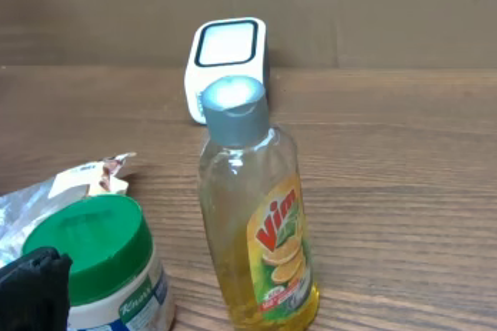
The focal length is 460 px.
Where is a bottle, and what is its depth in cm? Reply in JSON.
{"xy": [254, 221], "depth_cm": 23.0}
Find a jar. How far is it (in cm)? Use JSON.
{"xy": [96, 231], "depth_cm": 26.0}
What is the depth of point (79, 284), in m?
0.237
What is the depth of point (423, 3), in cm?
57.7
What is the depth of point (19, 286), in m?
0.077
